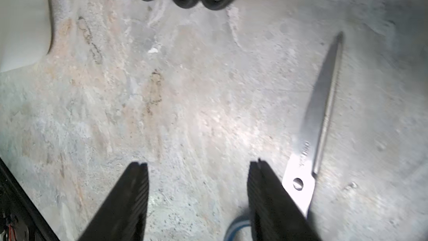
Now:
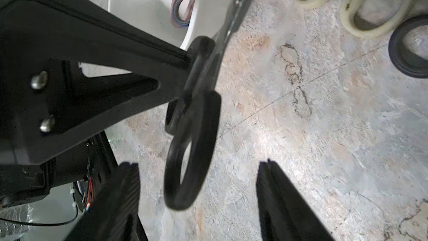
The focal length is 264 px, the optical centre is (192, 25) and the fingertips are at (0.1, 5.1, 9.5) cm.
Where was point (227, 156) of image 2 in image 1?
[78, 126]
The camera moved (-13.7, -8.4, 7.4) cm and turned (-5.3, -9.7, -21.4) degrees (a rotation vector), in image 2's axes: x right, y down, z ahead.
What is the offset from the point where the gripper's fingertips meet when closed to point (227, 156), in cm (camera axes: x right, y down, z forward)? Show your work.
Match in image 1: (78, 126)
Lens distortion: small
Corrected for the turn = (78, 126) rotated by (5.3, 9.7, 21.4) degrees = (107, 58)
Shift in x = 107 - 227 = -120 px
Pixels from centre = 107 - 192 = -85 px
Depth = (focal length · move right - pixels from centre · move ahead) / shift = (264 · (-13.7) - (-85) · 7.4) / (-120) = (-3616.8 - (-629)) / (-120) = -2987.8 / (-120) = 24.9 cm
Right of the camera ≈ 3.3 cm
Down from the camera ≈ 11.6 cm
Offset = (right, down, depth) - fingertips = (3.3, 11.6, 24.9) - (0.1, 5.1, 9.5) = (3.2, 6.5, 15.4) cm
If I closed now, would that point be between the fingertips? no
